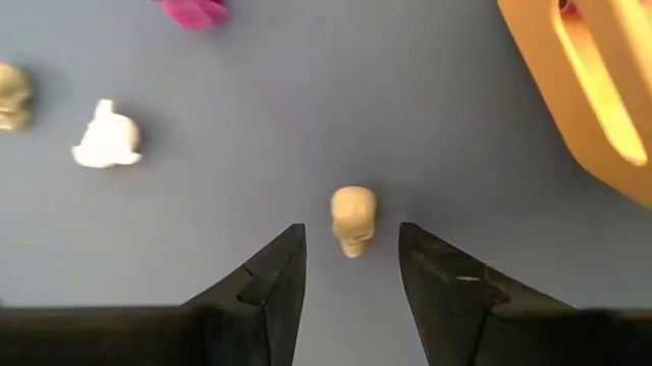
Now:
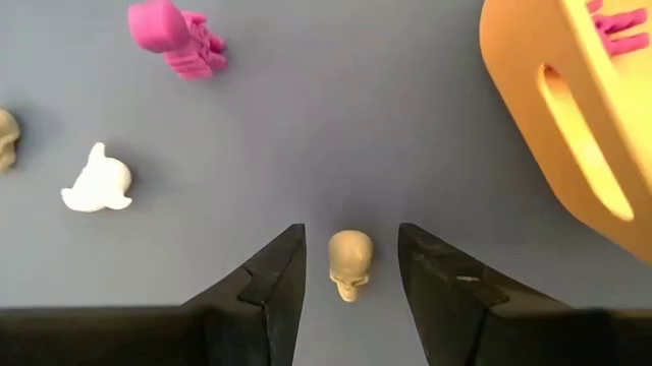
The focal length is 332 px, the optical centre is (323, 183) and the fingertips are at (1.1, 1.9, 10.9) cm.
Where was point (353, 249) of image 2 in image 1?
[357, 205]
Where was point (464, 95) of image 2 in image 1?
[477, 46]
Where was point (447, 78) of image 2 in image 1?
[460, 28]
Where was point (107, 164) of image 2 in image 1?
[114, 121]
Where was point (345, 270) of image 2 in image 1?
[349, 226]
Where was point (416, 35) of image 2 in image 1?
out of view
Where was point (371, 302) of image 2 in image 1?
[374, 259]
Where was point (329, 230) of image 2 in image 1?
[333, 187]
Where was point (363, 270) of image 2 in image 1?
[367, 226]
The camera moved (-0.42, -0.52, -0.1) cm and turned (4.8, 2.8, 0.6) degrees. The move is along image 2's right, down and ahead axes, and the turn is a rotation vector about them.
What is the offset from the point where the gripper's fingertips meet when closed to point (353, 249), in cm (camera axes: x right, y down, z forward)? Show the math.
Same point in image 1: (357, 205)
Lens distortion: small
Corrected for the turn = (357, 205) rotated by (-4.8, -2.8, -0.6) degrees = (341, 233)
Parallax in y = 233 - 249 = -16 px
Pixels from centre = 233 - 183 = 50 px
Depth = (focal length × move down - pixels from centre × move ahead) / parallax = (332 × (-0.52) - 50 × (-0.1)) / (-16) = (-172.64 - (-5)) / (-16) = -167.64 / (-16) = 10.5 cm
Right of the camera = (x - centre x) × depth / focal length = (353 - 323) × 10.5 / 332 = 0.9 cm
Down from the camera = (y - centre y) × depth / focal length = (249 - 183) × 10.5 / 332 = 2.1 cm
Offset = (right, down, depth) - fingertips = (0.9, 2.1, 10.5) - (1.1, 1.9, 10.9) = (-0.2, 0.2, -0.4) cm
Would closing now pinch that exact spot? yes
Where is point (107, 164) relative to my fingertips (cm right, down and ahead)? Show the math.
Same point in image 1: (114, 121)
Lens distortion: small
Corrected for the turn = (114, 121) rotated by (-4.8, -2.8, -0.6) degrees = (93, 150)
Parallax in x = 93 - 107 = -14 px
Pixels from centre = 93 - 323 = -230 px
Depth = (focal length × move right - pixels from centre × move ahead) / parallax = (332 × (-0.42) - (-230) × (-0.1)) / (-14) = (-139.44 - 23) / (-14) = -162.44 / (-14) = 11.6 cm
Right of the camera = (x - centre x) × depth / focal length = (107 - 323) × 11.6 / 332 = -7.5 cm
Down from the camera = (y - centre y) × depth / focal length = (164 - 183) × 11.6 / 332 = -0.7 cm
Offset = (right, down, depth) - fingertips = (-7.5, -0.7, 11.6) - (1.1, 1.9, 10.9) = (-8.6, -2.6, 0.7) cm
Would closing now pinch that exact spot? no
